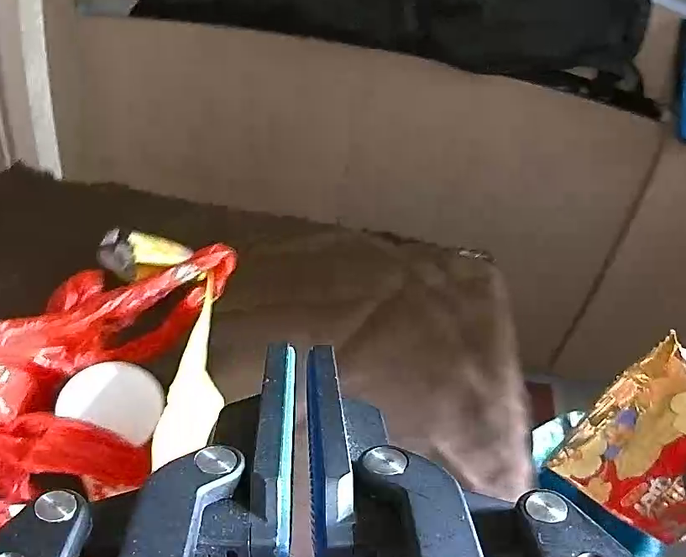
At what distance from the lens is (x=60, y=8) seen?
0.62 meters

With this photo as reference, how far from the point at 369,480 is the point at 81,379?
0.18 meters

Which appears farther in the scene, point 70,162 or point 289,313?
point 70,162

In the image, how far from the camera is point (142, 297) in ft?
0.89

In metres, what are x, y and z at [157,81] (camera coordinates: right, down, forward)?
(-0.273, -0.289, 0.692)

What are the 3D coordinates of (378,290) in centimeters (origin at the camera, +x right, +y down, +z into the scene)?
(2.9, 1.0, 42.8)

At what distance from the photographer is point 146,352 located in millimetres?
266

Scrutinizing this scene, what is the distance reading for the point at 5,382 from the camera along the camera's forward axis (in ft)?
0.66

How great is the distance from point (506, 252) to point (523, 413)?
46.5 cm

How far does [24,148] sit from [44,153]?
2.38 inches

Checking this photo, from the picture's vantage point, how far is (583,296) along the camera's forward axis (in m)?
0.81

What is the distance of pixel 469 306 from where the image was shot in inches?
16.86

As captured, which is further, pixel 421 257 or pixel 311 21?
pixel 311 21

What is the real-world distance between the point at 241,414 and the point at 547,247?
2.468ft

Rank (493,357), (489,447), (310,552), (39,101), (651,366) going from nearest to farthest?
(651,366), (310,552), (489,447), (493,357), (39,101)

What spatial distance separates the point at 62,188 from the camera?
465 millimetres

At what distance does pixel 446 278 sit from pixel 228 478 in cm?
39.2

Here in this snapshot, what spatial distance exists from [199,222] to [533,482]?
1.157 feet

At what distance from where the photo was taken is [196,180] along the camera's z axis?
79.6 centimetres

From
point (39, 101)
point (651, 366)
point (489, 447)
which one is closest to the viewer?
point (651, 366)

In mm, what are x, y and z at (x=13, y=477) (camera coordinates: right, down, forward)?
(-143, 94, 185)

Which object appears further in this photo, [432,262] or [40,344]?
[432,262]

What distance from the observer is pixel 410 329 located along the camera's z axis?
0.40 meters
